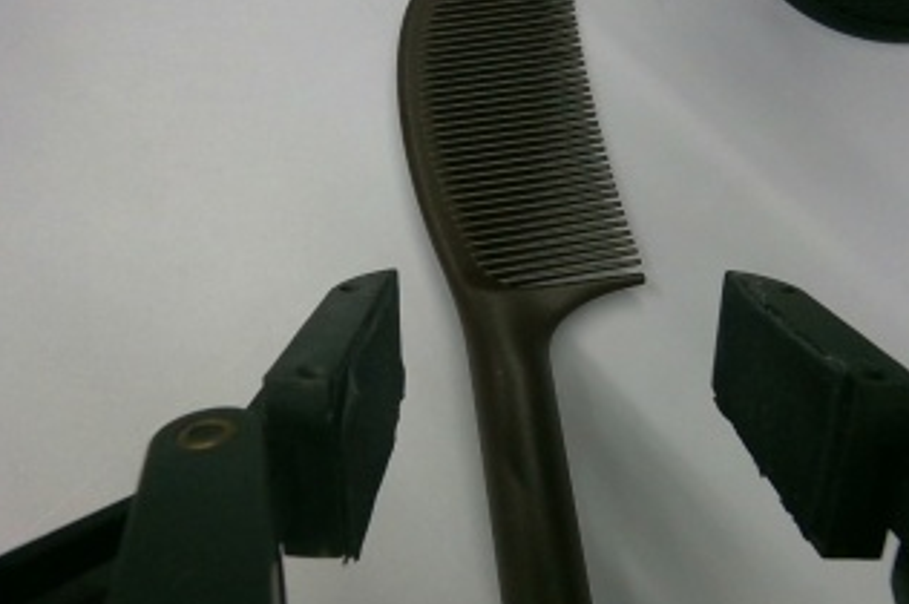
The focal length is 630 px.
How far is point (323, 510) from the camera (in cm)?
6.8
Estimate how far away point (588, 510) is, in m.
0.14
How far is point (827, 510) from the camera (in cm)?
7.1
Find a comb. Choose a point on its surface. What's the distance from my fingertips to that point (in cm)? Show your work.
Where the fingertips would meet: pixel (557, 314), depth ≈ 11.2 cm
Comb: pixel (501, 136), depth ≈ 16.6 cm
Ahead = object depth - fingertip depth = 16.6 - 11.2 = 5.4 cm
Right of the fingertips ≈ -1.0 cm
Down from the fingertips ≈ -4.4 cm
Straight-line distance = √(ahead² + right² + down²) = √(5.4² + (-1.0)² + (-4.4)²) = 7.0 cm
